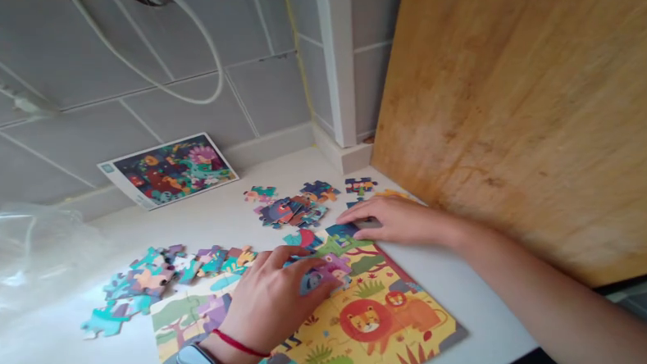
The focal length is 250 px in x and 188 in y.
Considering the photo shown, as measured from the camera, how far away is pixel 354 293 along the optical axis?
0.953 ft

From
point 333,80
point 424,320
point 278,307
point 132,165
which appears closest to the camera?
point 278,307

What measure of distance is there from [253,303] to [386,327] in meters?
0.153

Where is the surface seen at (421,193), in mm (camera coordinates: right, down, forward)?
(150, 24, 390)

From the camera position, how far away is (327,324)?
0.266 m

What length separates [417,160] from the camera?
0.370m

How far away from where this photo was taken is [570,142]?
20.8 centimetres

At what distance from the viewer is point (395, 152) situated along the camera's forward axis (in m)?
0.410

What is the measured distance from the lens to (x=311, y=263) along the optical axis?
283mm

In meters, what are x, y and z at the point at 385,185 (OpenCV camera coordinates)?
(0.107, 0.009, 0.442)

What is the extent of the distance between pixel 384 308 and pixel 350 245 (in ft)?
0.372

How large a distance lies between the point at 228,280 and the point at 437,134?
0.367 meters

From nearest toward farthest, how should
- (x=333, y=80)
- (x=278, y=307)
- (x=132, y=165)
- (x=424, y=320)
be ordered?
1. (x=278, y=307)
2. (x=424, y=320)
3. (x=333, y=80)
4. (x=132, y=165)

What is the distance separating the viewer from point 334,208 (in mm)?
409

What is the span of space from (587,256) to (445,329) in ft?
0.544

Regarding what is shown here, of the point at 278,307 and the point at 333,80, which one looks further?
the point at 333,80

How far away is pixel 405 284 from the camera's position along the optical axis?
293mm

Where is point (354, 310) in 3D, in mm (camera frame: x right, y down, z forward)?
(37, 200, 274)

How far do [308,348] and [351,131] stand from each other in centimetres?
39.3

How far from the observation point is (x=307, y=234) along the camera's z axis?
0.372m

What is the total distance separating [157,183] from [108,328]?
0.942ft
